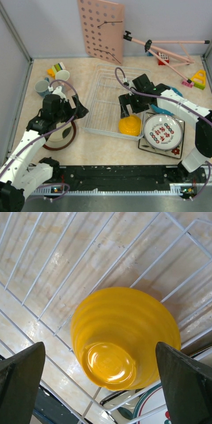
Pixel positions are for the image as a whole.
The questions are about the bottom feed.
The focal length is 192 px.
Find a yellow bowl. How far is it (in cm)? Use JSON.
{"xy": [123, 331], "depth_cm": 16.9}
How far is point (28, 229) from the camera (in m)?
0.235
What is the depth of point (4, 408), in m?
0.086
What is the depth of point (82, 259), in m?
0.227
